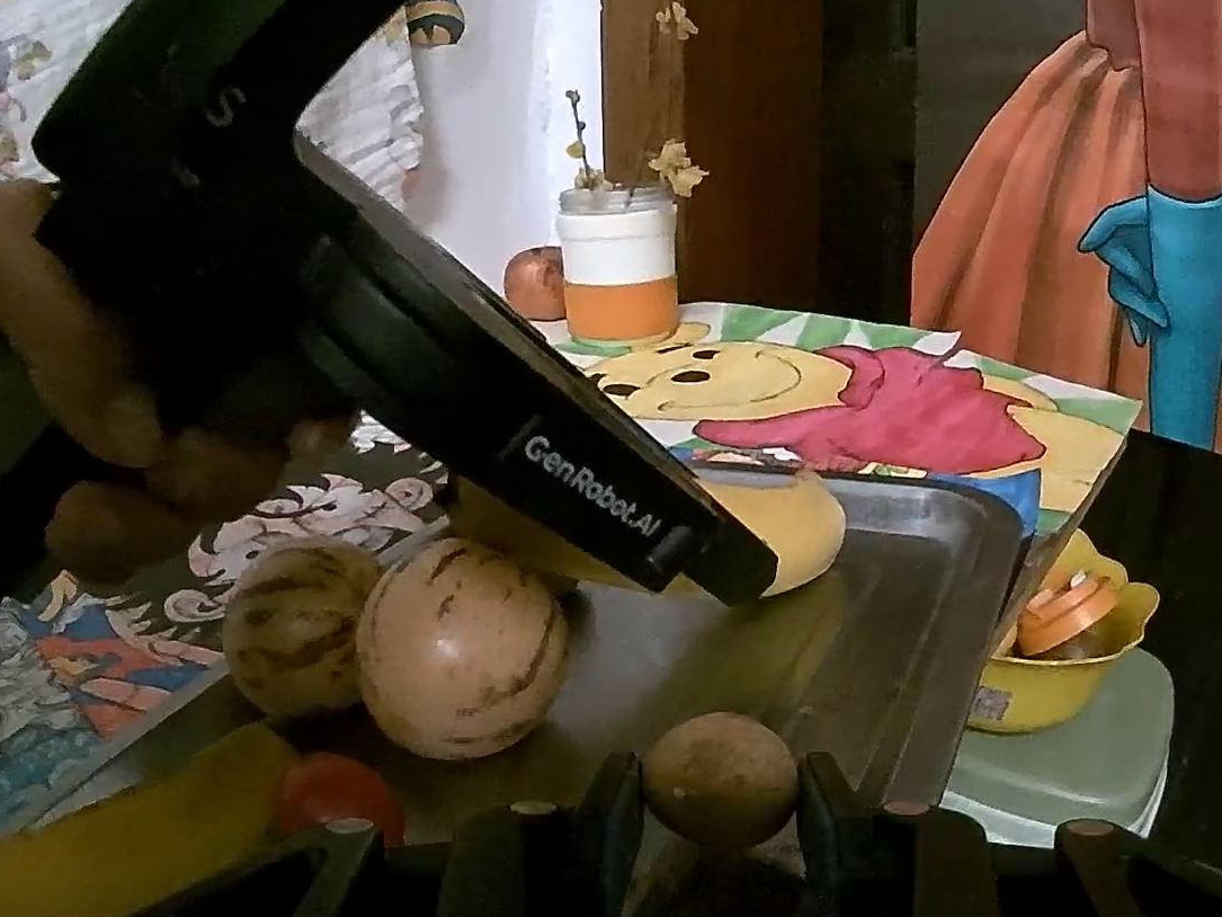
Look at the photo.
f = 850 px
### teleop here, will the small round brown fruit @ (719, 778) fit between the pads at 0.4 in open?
no

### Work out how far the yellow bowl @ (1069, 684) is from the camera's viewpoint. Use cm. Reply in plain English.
The distance between the lens and the yellow bowl @ (1069, 684) is 55.4 cm.

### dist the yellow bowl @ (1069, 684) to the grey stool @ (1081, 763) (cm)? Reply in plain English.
The estimated distance from the grey stool @ (1081, 763) to the yellow bowl @ (1069, 684) is 6.8 cm.

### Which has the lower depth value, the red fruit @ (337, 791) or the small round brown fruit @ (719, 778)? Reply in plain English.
Comparing how far the red fruit @ (337, 791) and the small round brown fruit @ (719, 778) are from the camera, the nearer is the small round brown fruit.

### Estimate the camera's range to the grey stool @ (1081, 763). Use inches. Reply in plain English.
Along the camera's viewing axis, the grey stool @ (1081, 763) is 22.5 in out.

